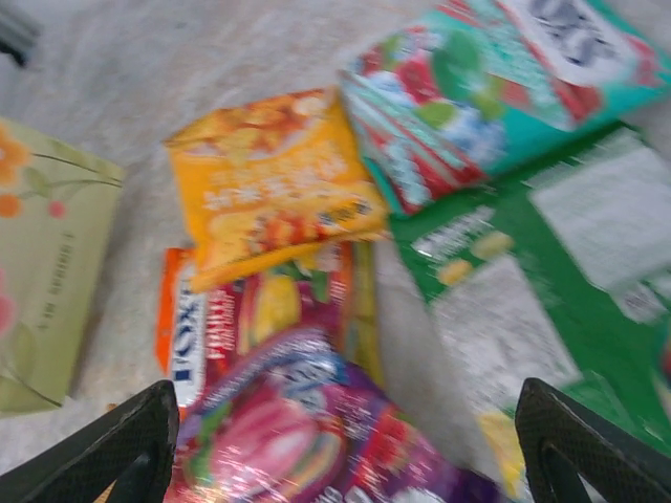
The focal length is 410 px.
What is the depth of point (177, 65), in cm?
43.4
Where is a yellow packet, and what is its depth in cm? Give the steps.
Pixel: (274, 180)
Edge pixels: (183, 208), (356, 154)
Span in pixels = sqrt((356 - 183)**2 + (208 - 154)**2) = 181 px
Actual span ~ 11.4 cm
Distance from the camera = focal length * actual span / span in pixels = 410 * 11.4 / 181 = 25.8 cm
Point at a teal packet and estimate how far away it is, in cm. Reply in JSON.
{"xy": [485, 84], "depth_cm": 22.6}
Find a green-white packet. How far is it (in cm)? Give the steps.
Pixel: (59, 191)
Edge pixels: (61, 143), (61, 402)
Span in pixels = 402 - 143 = 259 px
Actual span ~ 18.5 cm
Distance from the camera = focal length * actual span / span in pixels = 410 * 18.5 / 259 = 29.3 cm
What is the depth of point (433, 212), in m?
0.234
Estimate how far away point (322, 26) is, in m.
0.347
